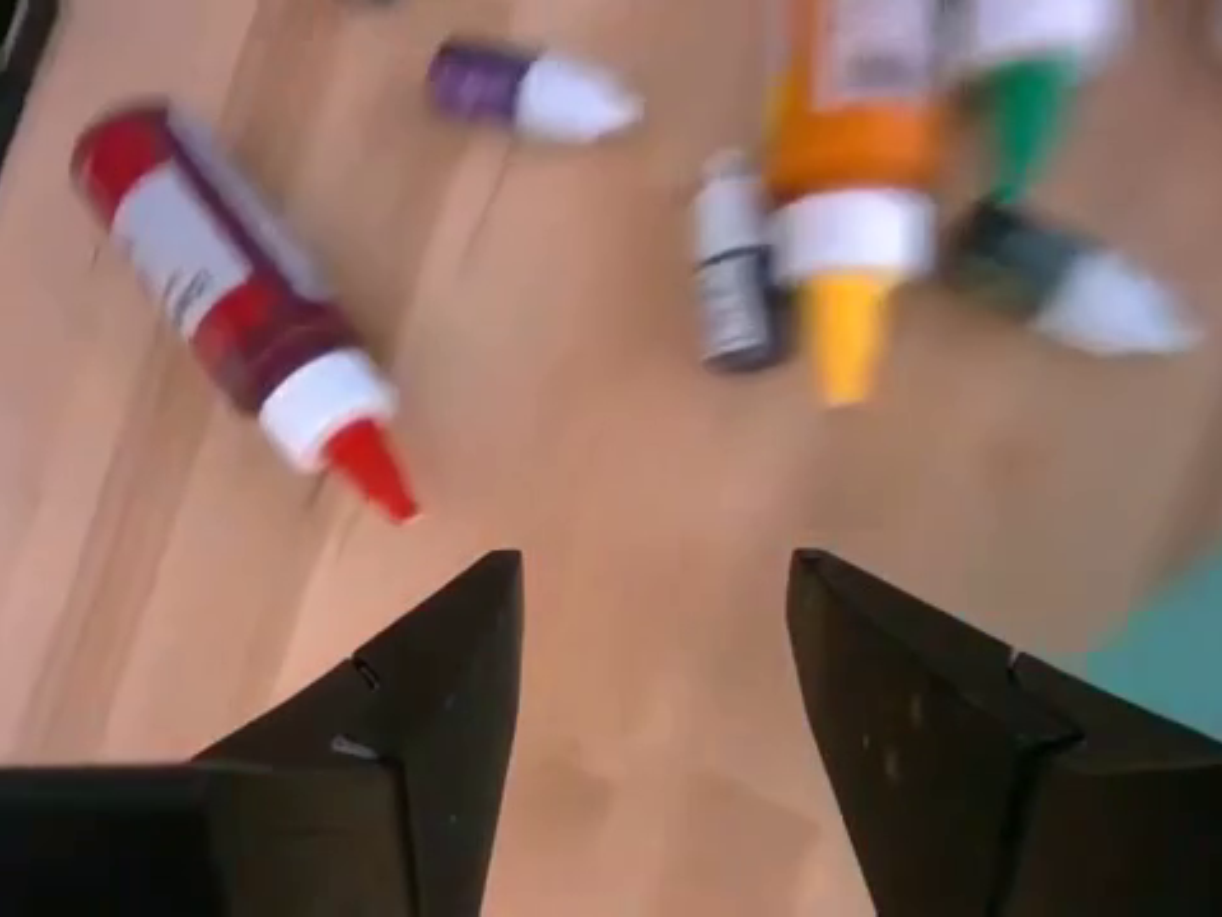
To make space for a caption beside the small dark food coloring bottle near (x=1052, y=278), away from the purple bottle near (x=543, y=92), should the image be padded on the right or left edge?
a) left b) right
b) right
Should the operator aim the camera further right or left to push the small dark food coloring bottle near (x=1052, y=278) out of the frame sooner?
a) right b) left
b) left
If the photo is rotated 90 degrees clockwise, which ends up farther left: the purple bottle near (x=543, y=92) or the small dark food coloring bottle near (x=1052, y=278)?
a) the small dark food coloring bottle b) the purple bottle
a) the small dark food coloring bottle
